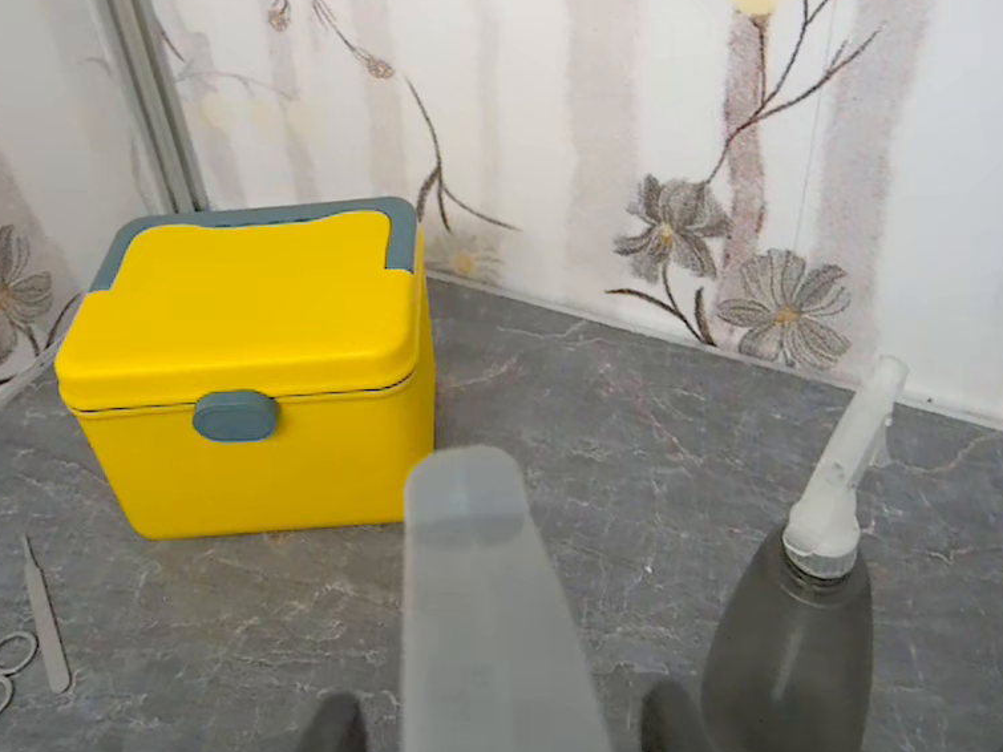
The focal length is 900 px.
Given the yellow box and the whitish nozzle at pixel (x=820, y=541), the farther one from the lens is the yellow box.
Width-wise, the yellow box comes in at 9 inches.
